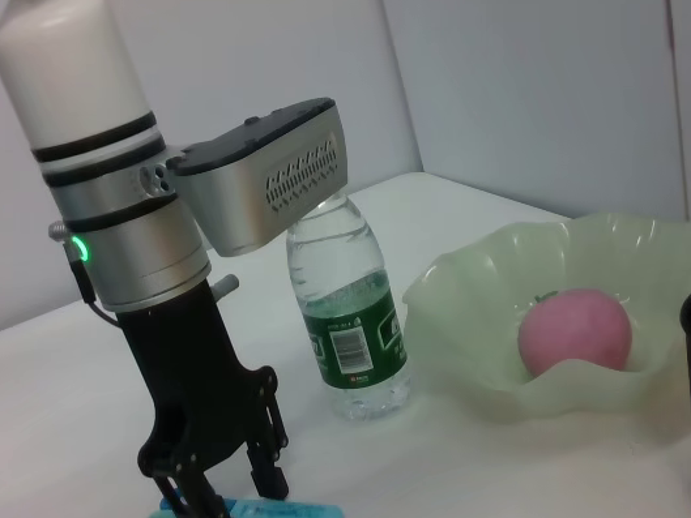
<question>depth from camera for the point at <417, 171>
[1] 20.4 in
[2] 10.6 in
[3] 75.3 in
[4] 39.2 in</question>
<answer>[4] 39.2 in</answer>
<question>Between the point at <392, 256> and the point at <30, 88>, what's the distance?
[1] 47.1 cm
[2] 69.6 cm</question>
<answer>[1] 47.1 cm</answer>
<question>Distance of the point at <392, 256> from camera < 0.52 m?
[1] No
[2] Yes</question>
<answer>[1] No</answer>
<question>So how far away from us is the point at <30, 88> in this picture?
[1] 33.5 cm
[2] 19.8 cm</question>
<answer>[1] 33.5 cm</answer>
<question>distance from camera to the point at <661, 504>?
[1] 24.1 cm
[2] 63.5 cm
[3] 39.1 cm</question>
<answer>[3] 39.1 cm</answer>
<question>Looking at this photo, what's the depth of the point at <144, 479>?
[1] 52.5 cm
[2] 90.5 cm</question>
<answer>[1] 52.5 cm</answer>
